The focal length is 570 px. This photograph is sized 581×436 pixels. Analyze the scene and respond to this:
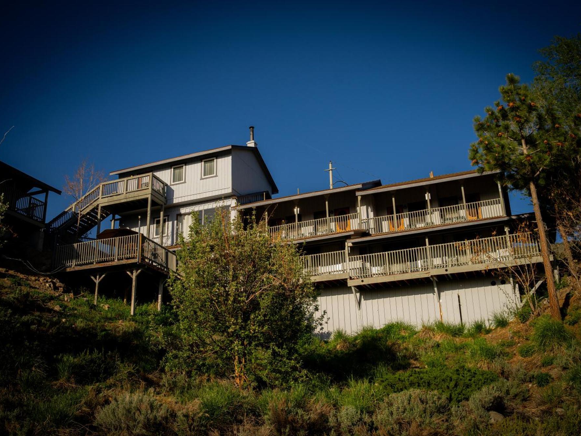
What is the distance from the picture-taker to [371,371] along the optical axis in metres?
20.1

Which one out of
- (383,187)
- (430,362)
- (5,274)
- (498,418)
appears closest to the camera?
(498,418)

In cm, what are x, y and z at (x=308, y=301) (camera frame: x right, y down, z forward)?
(58, 276, 1872)

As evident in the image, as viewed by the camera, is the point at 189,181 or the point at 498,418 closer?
the point at 498,418

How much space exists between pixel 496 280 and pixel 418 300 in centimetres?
369

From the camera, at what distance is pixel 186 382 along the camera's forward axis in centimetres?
1744

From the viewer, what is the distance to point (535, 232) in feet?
85.2

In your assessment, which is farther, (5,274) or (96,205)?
(96,205)

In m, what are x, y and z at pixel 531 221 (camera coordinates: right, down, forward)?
(11.27, 0.18, 26.32)

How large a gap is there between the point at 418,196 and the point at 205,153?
43.7 ft

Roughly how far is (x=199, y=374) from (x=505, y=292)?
1499 centimetres

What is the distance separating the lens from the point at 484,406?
1542 centimetres

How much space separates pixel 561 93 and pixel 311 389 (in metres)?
23.8

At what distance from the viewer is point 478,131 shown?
959 inches

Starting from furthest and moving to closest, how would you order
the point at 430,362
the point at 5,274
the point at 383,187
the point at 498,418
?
the point at 383,187 > the point at 5,274 > the point at 430,362 > the point at 498,418

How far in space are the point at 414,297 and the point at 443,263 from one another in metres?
2.20

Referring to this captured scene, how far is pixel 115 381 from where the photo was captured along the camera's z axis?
1765cm

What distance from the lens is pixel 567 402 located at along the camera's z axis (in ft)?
49.0

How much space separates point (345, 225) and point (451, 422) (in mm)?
17074

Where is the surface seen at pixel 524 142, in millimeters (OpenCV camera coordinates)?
(9810, -3178, 23623)

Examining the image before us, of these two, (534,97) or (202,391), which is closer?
(202,391)

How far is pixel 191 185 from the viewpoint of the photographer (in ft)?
115

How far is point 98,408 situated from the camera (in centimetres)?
1478
